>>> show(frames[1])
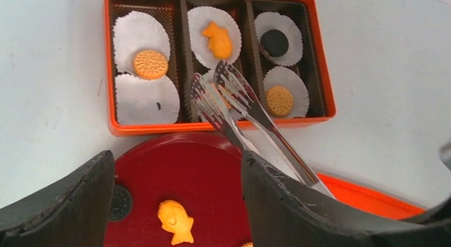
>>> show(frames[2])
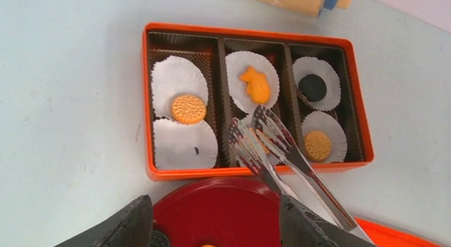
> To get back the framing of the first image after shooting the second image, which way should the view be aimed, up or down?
down
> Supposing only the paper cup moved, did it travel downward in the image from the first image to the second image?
yes
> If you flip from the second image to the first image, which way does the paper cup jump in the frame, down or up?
up
